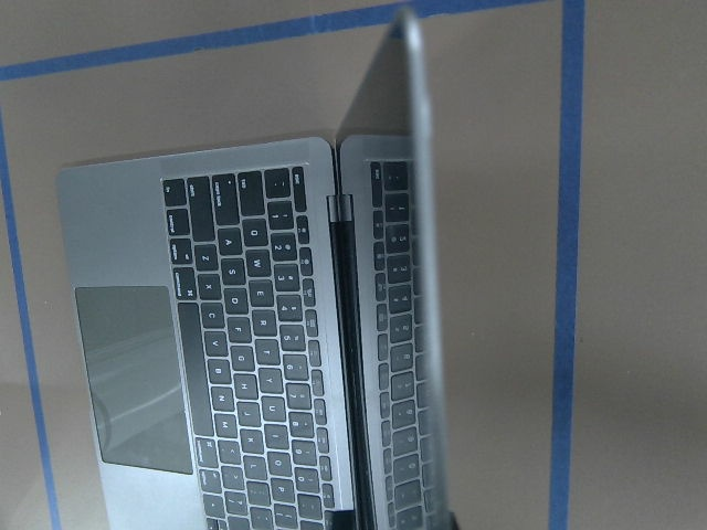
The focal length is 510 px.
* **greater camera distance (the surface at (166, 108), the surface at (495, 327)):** The surface at (166, 108).
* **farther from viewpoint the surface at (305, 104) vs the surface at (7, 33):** The surface at (7, 33).
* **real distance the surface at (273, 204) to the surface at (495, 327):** 149 mm.
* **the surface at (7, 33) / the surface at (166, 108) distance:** 147 mm.
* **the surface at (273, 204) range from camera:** 312 mm.
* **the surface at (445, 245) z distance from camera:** 287 mm.
